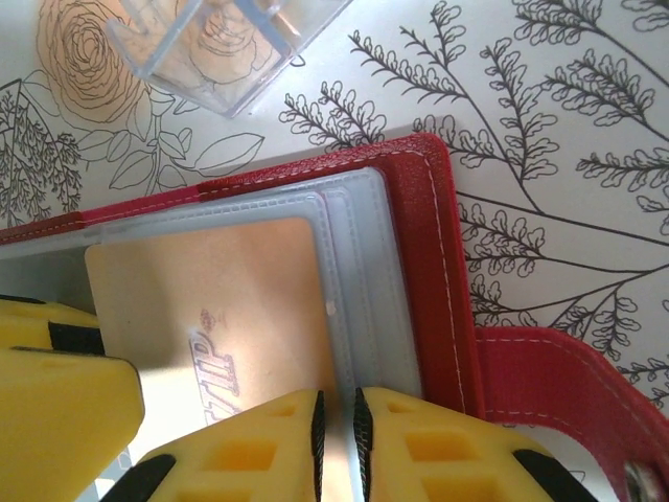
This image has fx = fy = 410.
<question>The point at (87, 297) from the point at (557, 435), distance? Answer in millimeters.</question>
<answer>approximately 122 millimeters</answer>
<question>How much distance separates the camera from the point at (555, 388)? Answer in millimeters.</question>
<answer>approximately 81 millimeters</answer>
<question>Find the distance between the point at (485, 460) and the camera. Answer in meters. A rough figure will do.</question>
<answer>approximately 0.06 meters</answer>
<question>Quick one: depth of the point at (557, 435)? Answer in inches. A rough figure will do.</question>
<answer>approximately 3 inches</answer>
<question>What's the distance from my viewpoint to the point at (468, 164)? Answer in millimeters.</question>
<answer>approximately 80 millimeters</answer>
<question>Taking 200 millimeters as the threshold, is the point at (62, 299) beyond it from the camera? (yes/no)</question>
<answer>no</answer>
